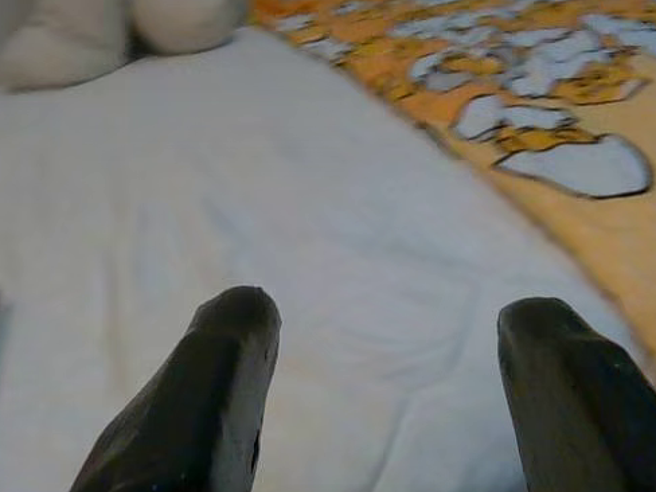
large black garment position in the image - not in this picture
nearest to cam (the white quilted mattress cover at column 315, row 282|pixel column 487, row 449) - pixel column 487, row 449
